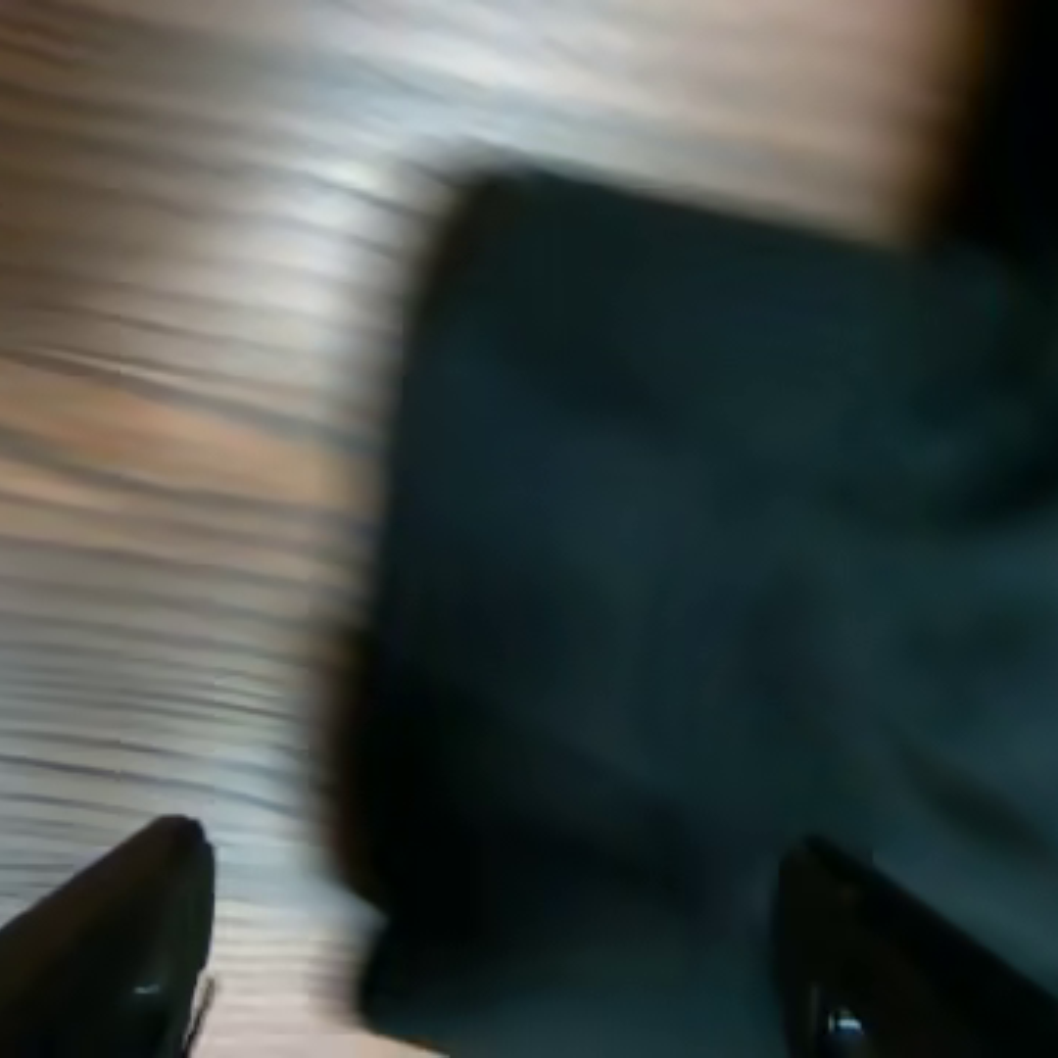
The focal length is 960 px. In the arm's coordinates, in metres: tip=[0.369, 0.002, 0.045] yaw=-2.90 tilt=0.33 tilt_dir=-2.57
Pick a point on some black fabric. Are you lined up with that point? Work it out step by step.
Black fabric: at (903, 556)
Going straight down, the gripper lands at: (381, 634)
Offset right in the picture ≈ 0.092 m
Offset up in the picture ≈ 0.003 m
Picture right, in the arm's axes = (cos(yaw), sin(yaw)) = (cos(-2.90), sin(-2.90)) = (-0.971, -0.239)
Picture up, in the arm's axes = (-sin(yaw), cos(yaw)) = (0.239, -0.971)
Move = offset right · picture right + offset up · picture up = 0.092 · (-0.971, -0.239) + 0.003 · (0.239, -0.971) = (-0.089, -0.025) m
Goal = tip + move = (0.369, 0.002) + (-0.089, -0.025) = (0.280, -0.023) m
Distance to move = √((-0.089)² + (-0.025)²) = 0.092 m
Lined up (within 0.02 m)? 0.092 ≥ 0.02, so no
